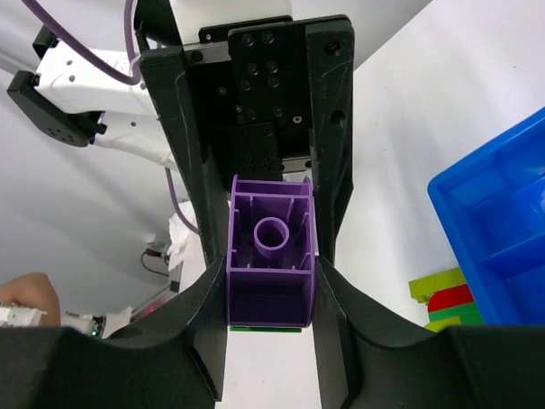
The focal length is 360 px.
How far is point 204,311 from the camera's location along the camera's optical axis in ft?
0.291

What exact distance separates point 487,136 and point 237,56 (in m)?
0.364

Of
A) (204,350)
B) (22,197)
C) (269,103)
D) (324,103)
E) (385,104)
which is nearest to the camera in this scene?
(204,350)

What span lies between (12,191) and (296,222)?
1341mm

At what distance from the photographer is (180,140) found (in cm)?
17.8

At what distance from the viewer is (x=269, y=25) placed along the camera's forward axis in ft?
0.558

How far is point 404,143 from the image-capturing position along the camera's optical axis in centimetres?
51.9

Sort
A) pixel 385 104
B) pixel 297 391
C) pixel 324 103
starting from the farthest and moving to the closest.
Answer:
pixel 385 104
pixel 297 391
pixel 324 103

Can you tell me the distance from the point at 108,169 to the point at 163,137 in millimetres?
730

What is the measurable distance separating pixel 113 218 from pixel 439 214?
4.041 feet

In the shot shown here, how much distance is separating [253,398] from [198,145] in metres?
0.504

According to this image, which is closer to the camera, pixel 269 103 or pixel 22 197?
pixel 269 103

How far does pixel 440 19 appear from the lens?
555mm

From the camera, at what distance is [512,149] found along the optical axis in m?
0.318

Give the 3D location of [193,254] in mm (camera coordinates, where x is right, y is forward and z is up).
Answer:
(-212, 950, -134)

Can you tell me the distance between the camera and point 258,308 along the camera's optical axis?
13.0 centimetres

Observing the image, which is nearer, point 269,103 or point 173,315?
point 173,315

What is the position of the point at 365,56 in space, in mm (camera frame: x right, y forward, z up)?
(203, 775, 324)

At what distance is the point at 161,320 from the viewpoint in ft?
0.265

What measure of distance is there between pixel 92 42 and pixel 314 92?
764 mm

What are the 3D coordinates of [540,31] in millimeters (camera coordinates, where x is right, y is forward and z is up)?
(318, 417, 206)

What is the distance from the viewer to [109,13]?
71.3 cm

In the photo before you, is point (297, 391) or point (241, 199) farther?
point (297, 391)
